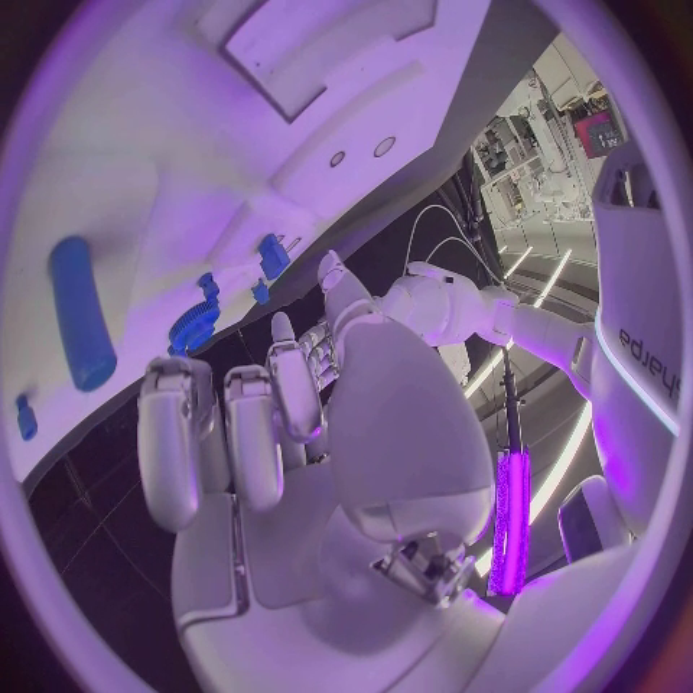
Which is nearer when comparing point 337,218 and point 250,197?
point 250,197

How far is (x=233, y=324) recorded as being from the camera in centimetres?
34.9

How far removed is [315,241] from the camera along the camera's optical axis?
0.282 metres

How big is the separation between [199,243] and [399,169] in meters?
0.243

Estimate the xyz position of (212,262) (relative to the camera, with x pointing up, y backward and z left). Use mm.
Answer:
(52, -129, 100)

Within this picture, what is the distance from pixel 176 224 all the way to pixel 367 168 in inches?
6.33

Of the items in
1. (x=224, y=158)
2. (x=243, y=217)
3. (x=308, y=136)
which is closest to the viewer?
(x=224, y=158)

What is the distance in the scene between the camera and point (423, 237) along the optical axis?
64.8 cm

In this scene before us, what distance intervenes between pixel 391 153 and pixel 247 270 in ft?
0.591

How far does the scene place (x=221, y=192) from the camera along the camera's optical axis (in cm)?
8.4

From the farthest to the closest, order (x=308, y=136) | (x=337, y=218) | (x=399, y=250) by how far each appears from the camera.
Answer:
(x=399, y=250) → (x=337, y=218) → (x=308, y=136)

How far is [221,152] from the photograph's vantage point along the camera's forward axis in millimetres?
63

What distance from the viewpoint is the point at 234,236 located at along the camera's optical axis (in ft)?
0.400

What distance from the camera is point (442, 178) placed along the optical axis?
0.410 meters

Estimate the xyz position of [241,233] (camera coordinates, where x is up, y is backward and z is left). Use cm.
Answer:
(6.7, -12.5, 7.3)

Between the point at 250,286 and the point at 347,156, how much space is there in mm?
190

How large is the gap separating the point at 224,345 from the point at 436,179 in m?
0.967

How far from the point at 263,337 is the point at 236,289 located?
0.789 m

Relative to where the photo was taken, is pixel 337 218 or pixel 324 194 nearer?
pixel 324 194

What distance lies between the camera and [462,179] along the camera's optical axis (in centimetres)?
52.0

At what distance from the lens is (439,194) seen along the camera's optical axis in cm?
55.8

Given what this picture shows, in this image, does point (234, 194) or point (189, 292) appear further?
point (189, 292)

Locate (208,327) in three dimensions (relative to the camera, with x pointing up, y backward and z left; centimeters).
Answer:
(1.6, -18.4, 14.3)
